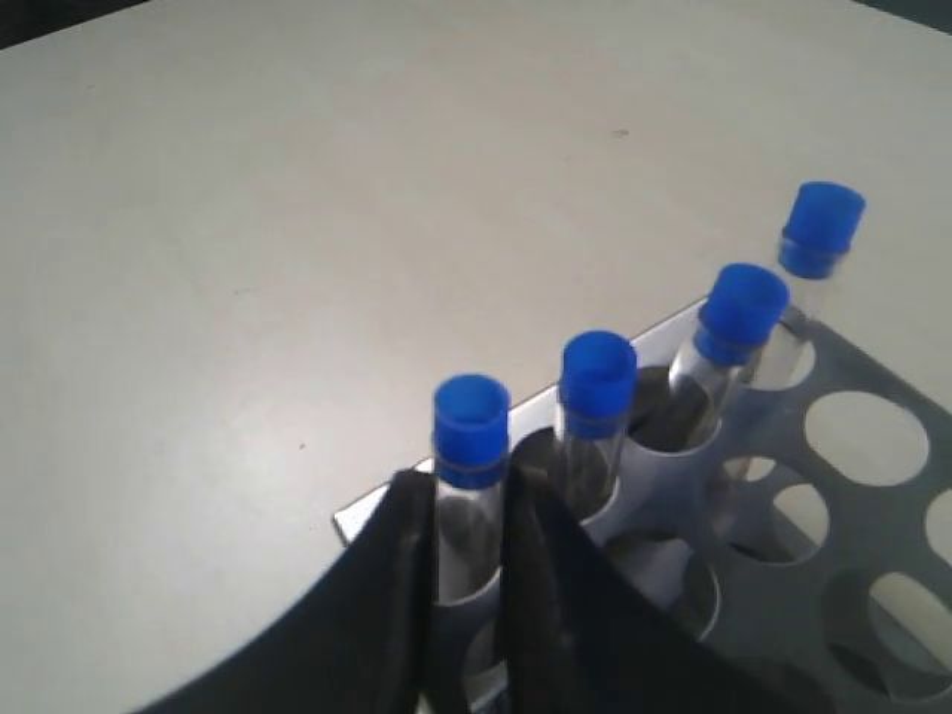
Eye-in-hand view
Query: What forward advance puts the fingertips level with the silver rack at (878, 521)?
Result: 0.7 cm
Query: Which way must you shift to be aligned with the silver rack at (878, 521): left or right?
Result: Right
